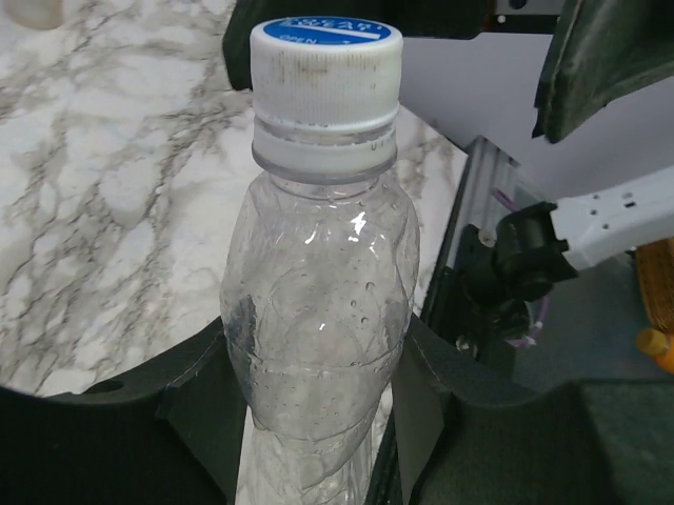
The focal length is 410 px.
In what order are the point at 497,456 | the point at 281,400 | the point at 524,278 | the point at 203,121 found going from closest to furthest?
the point at 497,456, the point at 281,400, the point at 524,278, the point at 203,121

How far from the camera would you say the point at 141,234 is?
1.242 ft

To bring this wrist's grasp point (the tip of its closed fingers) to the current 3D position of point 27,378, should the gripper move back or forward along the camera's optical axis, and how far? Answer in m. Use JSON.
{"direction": "forward", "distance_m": 0.146}

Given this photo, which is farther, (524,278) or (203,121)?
(203,121)

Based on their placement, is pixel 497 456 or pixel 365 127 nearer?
pixel 497 456

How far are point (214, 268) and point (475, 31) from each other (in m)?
0.317

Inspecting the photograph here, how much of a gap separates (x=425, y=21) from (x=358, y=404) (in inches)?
5.29

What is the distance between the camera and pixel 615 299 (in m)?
0.694

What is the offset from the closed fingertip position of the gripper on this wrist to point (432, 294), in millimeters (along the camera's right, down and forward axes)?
(121, 26, 364)

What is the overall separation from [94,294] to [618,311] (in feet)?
2.477

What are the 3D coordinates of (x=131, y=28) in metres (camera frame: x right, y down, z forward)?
(-0.243, -0.266, 0.475)

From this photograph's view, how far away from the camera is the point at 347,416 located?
107 mm

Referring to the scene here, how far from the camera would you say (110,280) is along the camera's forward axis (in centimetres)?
34.9

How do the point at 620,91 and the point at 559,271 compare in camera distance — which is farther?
the point at 559,271

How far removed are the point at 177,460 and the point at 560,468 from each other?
0.198 ft

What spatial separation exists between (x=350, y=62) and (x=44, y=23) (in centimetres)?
50.5

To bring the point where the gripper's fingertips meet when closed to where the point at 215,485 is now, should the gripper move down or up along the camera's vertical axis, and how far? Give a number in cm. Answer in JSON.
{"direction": "down", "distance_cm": 3.2}

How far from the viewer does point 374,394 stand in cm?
10.9

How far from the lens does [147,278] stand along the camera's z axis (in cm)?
36.4

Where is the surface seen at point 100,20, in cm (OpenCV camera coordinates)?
(-27.0, -26.8, 46.0)

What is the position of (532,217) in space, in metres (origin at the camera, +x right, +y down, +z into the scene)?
(0.201, -0.042, 0.431)

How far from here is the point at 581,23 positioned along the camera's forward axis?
67mm

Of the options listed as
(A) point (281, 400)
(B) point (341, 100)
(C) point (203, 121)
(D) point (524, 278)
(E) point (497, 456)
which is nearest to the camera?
(E) point (497, 456)

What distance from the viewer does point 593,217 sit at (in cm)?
38.8

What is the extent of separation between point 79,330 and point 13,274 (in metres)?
0.067

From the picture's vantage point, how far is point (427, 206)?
0.581 meters

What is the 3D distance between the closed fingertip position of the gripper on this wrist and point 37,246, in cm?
30.6
